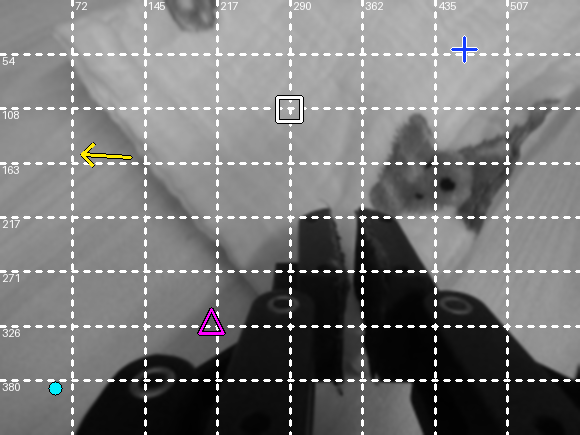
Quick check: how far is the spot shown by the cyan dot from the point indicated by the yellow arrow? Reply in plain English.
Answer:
The 3D distance between the spot shown by the cyan dot and the point indicated by the yellow arrow comes to 2.7 inches.
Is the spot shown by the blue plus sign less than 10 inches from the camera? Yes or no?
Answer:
yes
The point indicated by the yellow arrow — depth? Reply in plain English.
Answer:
The depth of the point indicated by the yellow arrow is 5.1 inches.
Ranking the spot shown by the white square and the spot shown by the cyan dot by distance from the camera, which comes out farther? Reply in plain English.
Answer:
Of the spot shown by the white square and the spot shown by the cyan dot, the more distant from the viewpoint is the spot shown by the white square.
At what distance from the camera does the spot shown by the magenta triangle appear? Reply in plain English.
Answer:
The depth of the spot shown by the magenta triangle is 4.4 inches.
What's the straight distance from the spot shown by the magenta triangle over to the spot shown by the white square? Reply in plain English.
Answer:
The direct distance between the spot shown by the magenta triangle and the spot shown by the white square works out to 3.0 inches.
